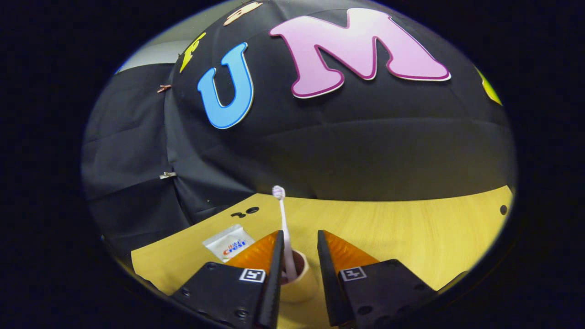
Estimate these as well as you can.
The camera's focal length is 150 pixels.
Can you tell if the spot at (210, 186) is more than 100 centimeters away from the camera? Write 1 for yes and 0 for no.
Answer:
0
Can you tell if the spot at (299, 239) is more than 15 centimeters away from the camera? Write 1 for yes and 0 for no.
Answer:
1
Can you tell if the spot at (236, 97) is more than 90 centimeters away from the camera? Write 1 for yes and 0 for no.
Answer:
0
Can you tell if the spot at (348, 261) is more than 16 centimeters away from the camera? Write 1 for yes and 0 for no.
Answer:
0
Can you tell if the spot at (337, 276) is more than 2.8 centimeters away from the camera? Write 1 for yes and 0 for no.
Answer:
1
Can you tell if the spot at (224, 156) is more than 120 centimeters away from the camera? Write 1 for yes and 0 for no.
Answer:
0
